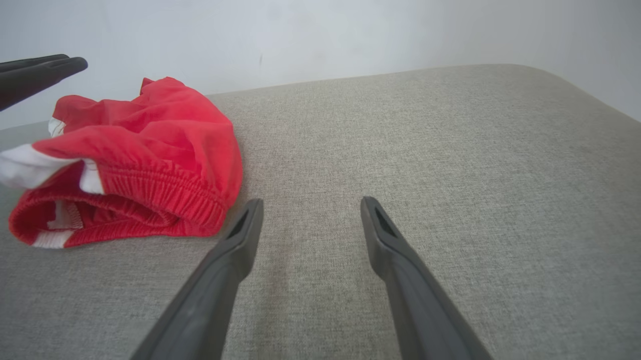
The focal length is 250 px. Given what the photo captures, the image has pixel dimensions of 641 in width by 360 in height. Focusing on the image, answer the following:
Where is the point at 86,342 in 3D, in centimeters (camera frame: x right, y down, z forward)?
(-12.1, 7.3, 11.8)

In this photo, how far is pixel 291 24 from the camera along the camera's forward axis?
1.393ft

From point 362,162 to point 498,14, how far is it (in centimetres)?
44.2

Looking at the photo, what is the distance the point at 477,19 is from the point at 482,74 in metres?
0.196

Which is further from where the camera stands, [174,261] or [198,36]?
[198,36]

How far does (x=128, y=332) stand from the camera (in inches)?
4.74

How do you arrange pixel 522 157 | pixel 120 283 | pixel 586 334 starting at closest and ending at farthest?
pixel 586 334, pixel 120 283, pixel 522 157

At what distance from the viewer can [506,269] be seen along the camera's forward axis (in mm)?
125

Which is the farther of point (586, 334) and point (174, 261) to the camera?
point (174, 261)

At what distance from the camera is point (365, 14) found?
0.410 metres

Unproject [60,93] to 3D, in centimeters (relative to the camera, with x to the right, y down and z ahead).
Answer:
(-55.9, -22.8, 49.4)

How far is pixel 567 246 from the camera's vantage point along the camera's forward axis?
13.1 cm

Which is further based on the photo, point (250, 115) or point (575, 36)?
point (575, 36)

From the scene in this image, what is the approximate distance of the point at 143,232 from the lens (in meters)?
0.154

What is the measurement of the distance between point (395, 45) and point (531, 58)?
0.843 feet

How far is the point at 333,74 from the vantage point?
1.570 feet

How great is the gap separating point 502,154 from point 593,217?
0.067 metres

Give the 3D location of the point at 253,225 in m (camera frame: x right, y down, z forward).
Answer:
(-0.026, 0.010, 0.094)

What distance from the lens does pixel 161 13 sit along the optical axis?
414 mm

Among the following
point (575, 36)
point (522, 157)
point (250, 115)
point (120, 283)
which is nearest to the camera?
point (120, 283)

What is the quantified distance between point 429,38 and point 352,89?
264 mm

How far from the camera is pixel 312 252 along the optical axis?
140 millimetres

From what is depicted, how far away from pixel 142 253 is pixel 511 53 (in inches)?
24.34
